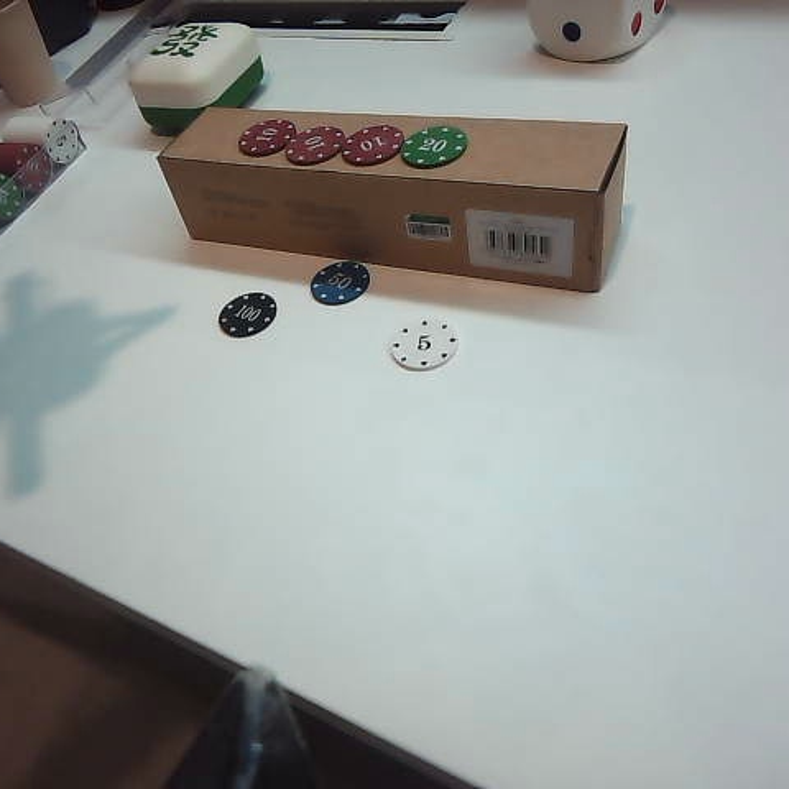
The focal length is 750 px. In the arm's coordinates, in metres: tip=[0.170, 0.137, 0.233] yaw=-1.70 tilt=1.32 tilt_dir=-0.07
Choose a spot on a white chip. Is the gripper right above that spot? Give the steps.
White chip: pixel (426, 344)
Spot straight below the gripper: below the image
Error right in the image ≈ 0.015 m
Error up in the image ≈ 0.277 m
Image right, in the arm's axes = (cos(yaw), sin(yaw)) = (cos(-1.70), sin(-1.70)) = (-0.129, -0.992)
Image up, in the arm's axes = (-sin(yaw), cos(yaw)) = (0.992, -0.129)
Move = error right · image right + error up · image up = 0.015 · (-0.129, -0.992) + 0.277 · (0.992, -0.129) = (0.273, -0.051) m
Target = tip + move = (0.170, 0.137) + (0.273, -0.051) = (0.443, 0.086) m
Length of the move = √(0.273² + (-0.051)²) = 0.278 m
Lined up (within 0.02 m)? 0.278 ≥ 0.02, so no
